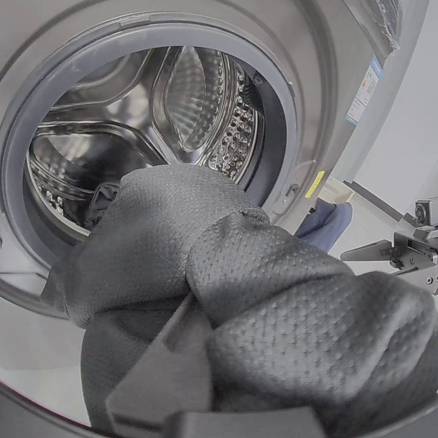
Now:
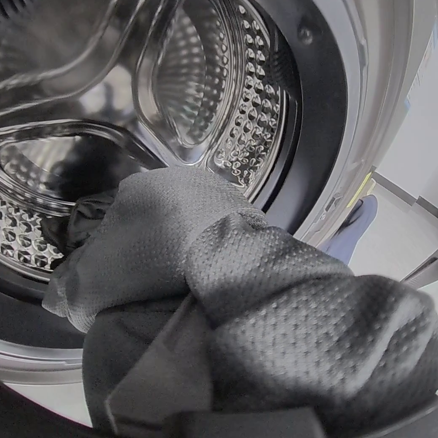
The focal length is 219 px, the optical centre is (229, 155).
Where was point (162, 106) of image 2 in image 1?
[170, 116]
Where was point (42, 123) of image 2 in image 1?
[74, 122]
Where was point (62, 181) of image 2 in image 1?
[82, 172]
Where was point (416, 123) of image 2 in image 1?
[402, 142]
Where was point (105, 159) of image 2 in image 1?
[118, 157]
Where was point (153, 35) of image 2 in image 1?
[167, 59]
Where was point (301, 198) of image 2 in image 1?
[267, 183]
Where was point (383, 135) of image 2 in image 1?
[330, 144]
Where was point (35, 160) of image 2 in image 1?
[62, 152]
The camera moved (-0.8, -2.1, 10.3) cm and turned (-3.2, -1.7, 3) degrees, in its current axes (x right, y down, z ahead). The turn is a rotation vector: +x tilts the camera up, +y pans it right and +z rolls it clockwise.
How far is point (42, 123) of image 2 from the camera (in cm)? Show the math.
Same point in image 1: (74, 122)
Lens distortion: too large to triangulate
Depth ≈ 27.1 cm
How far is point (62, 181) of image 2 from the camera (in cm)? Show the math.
Same point in image 1: (82, 172)
Lens distortion: too large to triangulate
Depth ≈ 33.3 cm
